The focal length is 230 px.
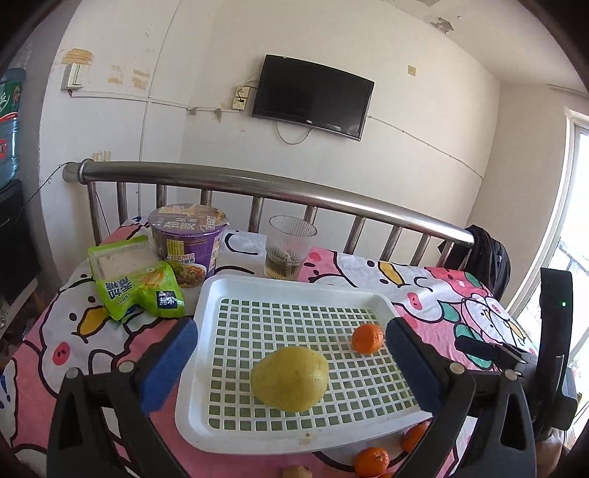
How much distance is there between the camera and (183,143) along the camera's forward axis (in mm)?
1370

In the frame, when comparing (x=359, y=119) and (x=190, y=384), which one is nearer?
(x=190, y=384)

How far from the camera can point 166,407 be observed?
0.169 m

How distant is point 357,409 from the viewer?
0.693ft

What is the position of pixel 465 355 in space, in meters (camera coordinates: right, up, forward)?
(0.351, -0.205, 0.320)

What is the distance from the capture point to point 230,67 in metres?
1.115

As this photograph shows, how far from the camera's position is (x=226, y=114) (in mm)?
1299

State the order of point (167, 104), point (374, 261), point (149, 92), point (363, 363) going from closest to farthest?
point (363, 363)
point (374, 261)
point (149, 92)
point (167, 104)

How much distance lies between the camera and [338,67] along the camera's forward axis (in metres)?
1.154

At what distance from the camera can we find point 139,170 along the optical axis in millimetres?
475

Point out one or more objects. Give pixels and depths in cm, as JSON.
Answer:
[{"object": "yellow pear", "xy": [290, 379], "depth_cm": 17.5}]

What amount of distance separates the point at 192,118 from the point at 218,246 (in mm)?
1451

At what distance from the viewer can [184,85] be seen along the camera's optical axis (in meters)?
1.044

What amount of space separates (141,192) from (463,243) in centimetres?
153.7

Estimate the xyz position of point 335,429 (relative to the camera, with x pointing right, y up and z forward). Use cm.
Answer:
(4.8, -18.8, 18.5)

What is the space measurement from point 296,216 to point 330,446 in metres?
1.562

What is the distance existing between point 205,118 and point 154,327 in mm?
1536

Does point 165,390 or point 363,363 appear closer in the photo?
point 165,390
